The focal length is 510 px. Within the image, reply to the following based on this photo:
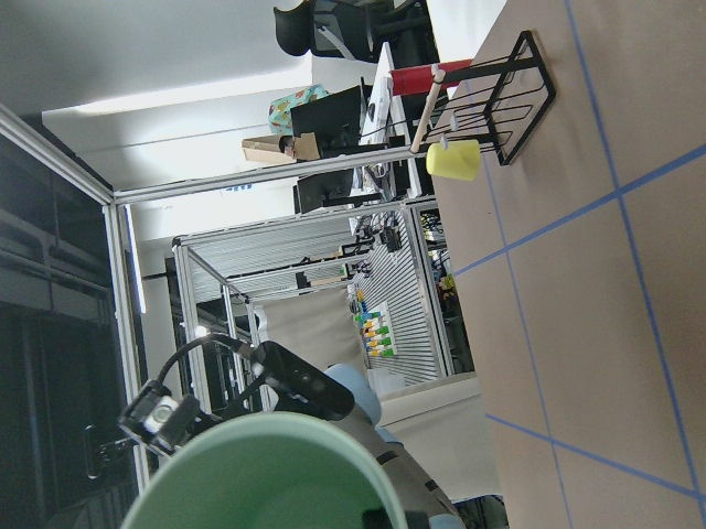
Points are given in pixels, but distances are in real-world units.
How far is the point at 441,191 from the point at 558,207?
619 millimetres

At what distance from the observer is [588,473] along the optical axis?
918mm

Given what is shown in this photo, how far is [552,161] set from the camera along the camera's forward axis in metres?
0.84

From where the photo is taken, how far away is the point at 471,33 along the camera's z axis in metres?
1.30

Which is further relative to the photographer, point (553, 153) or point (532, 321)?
point (532, 321)

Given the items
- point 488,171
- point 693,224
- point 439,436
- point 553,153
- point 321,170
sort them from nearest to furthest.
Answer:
1. point 693,224
2. point 553,153
3. point 488,171
4. point 321,170
5. point 439,436

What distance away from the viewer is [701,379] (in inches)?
23.80

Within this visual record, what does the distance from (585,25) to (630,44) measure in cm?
10.0

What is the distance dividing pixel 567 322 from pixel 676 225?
0.33m

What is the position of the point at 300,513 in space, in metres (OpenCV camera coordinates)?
(-0.023, 0.109, 0.221)

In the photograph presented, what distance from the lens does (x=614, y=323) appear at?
2.475 ft

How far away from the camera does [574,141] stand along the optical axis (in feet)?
2.52

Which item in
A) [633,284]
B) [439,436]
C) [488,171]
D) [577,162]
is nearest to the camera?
[633,284]

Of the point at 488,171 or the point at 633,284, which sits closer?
the point at 633,284

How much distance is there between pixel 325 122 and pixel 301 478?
221.6 cm

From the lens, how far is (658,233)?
2.068 ft

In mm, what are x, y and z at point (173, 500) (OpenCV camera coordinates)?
(-65, 87, 184)

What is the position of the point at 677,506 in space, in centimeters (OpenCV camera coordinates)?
(44.3, 33.3, 68.9)

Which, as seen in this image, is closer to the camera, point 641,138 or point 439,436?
point 641,138

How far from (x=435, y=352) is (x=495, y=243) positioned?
1.02m

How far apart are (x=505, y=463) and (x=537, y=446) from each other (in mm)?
271

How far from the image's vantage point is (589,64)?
0.70m

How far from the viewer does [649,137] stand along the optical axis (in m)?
0.61
